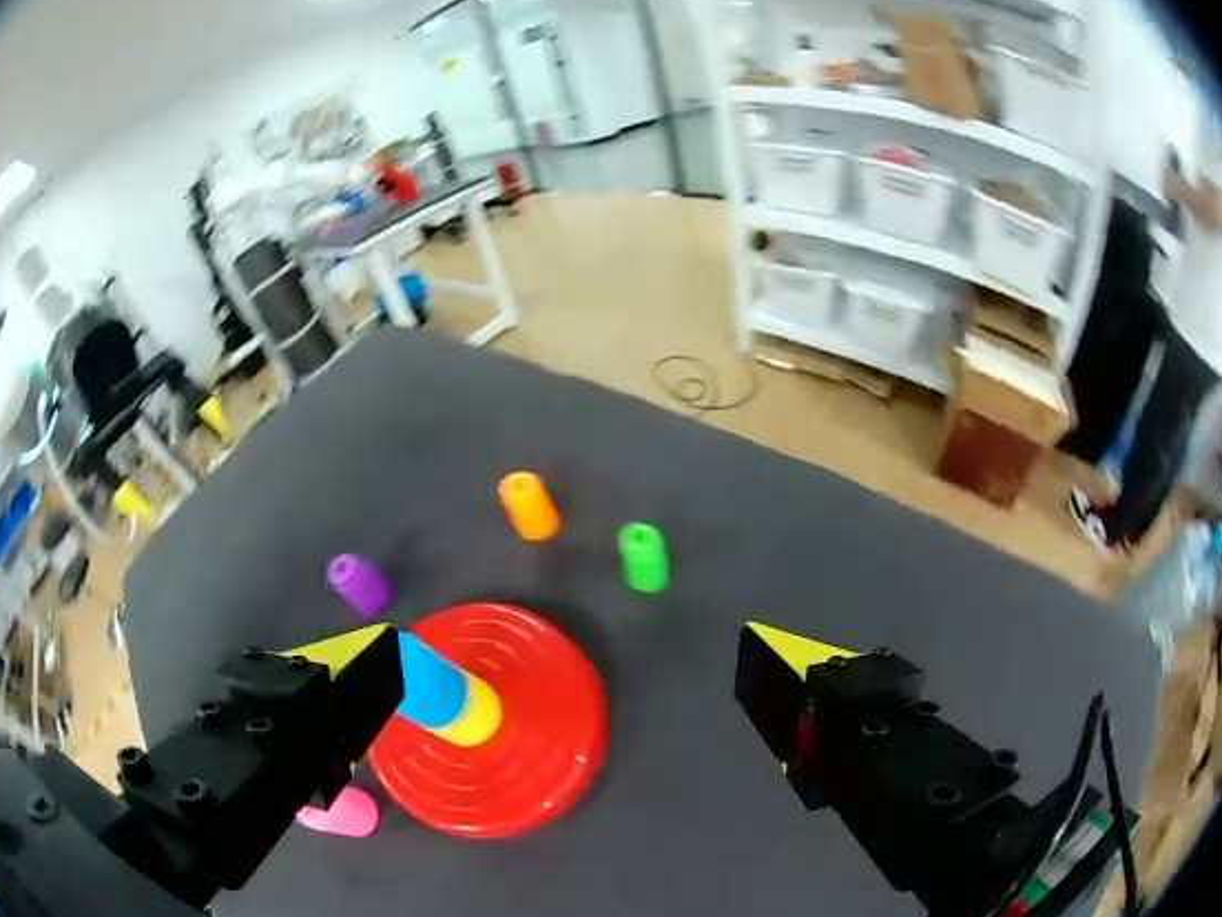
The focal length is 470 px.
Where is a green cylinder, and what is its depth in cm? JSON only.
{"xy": [643, 543], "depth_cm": 31.3}
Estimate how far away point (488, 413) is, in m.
0.52
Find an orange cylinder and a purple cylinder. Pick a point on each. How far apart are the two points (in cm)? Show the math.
Orange cylinder: at (525, 499), depth ≈ 36.5 cm
Purple cylinder: at (353, 577), depth ≈ 33.6 cm
Offset in the image plane ≈ 15.2 cm
Depth offset = 36.5 - 33.6 = 2.9 cm
Distance = √(offset in the image plane² + depth offset²) = √(15.2² + 2.9²) = 15.5 cm
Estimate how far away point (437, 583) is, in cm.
37.9
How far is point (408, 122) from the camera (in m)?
3.52
